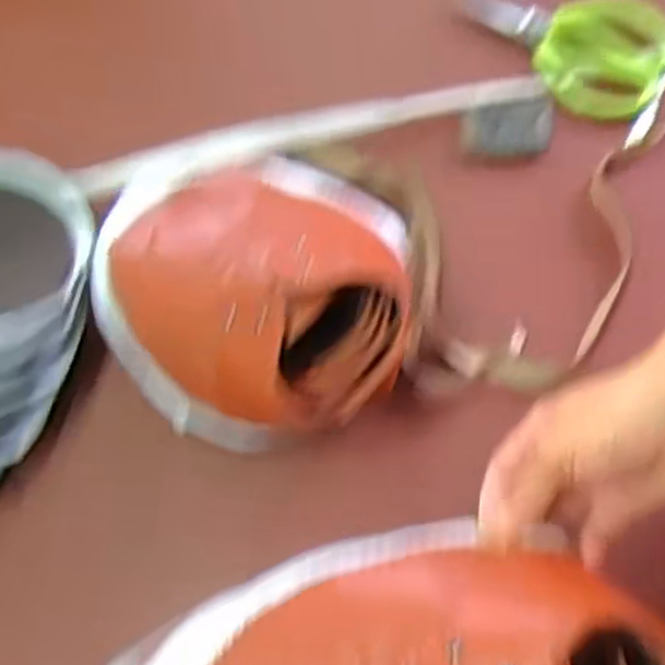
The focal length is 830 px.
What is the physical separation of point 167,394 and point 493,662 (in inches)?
12.24

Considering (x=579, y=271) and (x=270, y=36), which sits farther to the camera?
(x=270, y=36)

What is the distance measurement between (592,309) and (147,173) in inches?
13.98

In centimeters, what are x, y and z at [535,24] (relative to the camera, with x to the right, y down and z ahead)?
(17.0, -25.7, 70.0)

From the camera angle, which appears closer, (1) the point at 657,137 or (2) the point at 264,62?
(1) the point at 657,137

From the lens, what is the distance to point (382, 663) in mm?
385

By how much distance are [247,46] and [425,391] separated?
1.482 feet

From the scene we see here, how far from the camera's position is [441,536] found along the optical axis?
43.0 centimetres

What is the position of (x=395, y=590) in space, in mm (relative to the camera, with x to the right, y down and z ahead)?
(32, 130, 409)

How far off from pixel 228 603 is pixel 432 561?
0.11 metres

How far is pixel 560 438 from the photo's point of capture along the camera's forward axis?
1.269ft

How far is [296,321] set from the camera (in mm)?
528

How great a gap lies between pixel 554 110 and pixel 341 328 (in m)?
0.28

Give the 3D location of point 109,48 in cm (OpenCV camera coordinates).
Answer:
(-22.4, -28.7, 88.3)

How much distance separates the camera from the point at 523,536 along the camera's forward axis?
41.7cm

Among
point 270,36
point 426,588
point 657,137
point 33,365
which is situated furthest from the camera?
point 270,36

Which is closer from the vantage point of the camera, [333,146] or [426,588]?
[426,588]

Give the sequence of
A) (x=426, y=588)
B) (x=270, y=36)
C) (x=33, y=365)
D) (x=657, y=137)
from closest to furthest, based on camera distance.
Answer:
(x=426, y=588) < (x=33, y=365) < (x=657, y=137) < (x=270, y=36)

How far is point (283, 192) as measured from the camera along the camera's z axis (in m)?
0.63

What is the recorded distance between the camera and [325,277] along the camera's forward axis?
533 millimetres

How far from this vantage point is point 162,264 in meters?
0.61

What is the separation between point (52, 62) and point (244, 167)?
1.206 ft

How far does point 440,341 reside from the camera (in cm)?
61.0
